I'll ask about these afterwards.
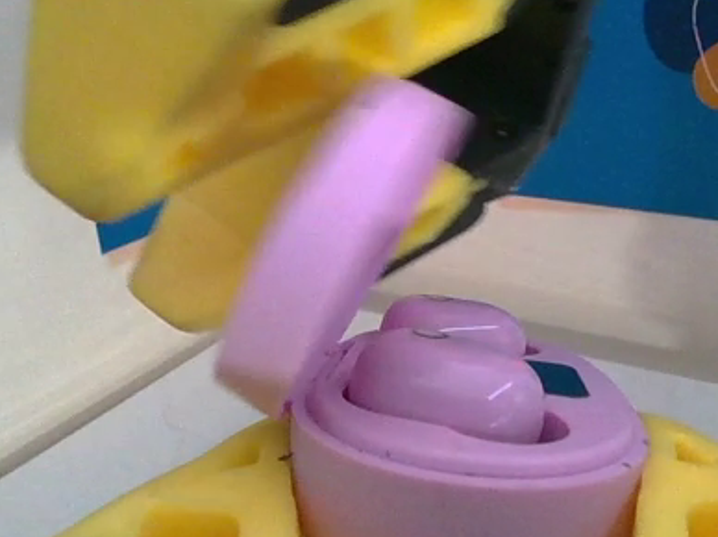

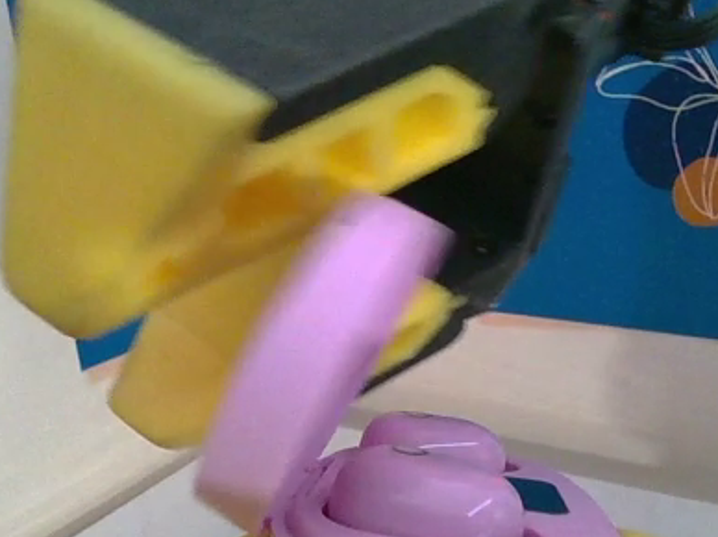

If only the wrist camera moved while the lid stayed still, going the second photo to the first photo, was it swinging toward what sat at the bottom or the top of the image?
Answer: the bottom
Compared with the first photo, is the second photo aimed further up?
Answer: yes
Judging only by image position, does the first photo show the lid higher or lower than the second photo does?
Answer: higher
